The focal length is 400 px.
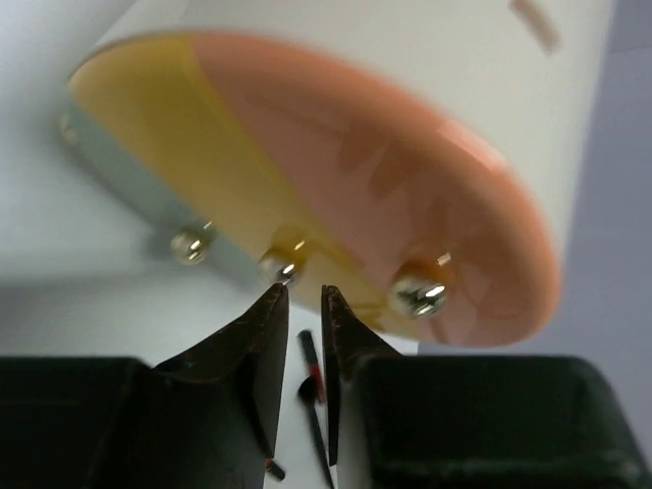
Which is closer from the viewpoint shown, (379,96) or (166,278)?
(379,96)

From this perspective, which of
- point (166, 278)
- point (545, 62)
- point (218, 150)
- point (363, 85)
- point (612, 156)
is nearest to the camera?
point (363, 85)

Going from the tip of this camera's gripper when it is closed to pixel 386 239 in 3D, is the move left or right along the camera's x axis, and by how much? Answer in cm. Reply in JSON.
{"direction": "right", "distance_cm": 3.0}

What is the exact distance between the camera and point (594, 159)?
56.1 centimetres

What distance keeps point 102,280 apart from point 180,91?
0.635 ft

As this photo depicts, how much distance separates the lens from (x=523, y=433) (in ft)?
0.10

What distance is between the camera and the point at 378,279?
0.586 ft

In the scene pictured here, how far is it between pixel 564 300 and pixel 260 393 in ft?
2.09

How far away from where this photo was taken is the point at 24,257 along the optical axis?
22.9 cm

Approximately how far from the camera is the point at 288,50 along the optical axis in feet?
0.30

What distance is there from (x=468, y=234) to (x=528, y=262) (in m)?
0.02

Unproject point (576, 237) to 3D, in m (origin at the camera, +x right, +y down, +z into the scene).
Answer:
(0.377, -0.015, 0.579)

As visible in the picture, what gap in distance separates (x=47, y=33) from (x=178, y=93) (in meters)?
0.17

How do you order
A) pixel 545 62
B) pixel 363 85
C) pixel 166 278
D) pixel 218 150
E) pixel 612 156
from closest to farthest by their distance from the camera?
pixel 363 85 < pixel 545 62 < pixel 218 150 < pixel 166 278 < pixel 612 156

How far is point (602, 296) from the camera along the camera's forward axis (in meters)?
0.56

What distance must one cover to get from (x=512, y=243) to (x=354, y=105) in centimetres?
6.3

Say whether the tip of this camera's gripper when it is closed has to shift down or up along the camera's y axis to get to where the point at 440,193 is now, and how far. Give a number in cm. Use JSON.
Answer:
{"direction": "up", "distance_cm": 3.2}

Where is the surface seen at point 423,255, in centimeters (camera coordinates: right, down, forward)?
(3.8, 0.2, 14.4)

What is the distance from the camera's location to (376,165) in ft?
0.36

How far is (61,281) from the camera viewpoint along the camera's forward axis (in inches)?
9.68

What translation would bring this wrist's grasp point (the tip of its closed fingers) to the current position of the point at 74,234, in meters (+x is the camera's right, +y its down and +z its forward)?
(-0.147, -0.025, 0.099)

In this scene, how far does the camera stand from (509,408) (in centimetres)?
3.2

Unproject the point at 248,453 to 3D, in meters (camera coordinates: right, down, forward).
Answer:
(-0.013, 0.037, 0.071)

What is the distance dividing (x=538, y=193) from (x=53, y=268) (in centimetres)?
26.0

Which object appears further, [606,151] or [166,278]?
[606,151]

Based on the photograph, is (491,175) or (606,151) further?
(606,151)

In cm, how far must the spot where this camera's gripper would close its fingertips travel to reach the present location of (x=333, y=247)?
2.9
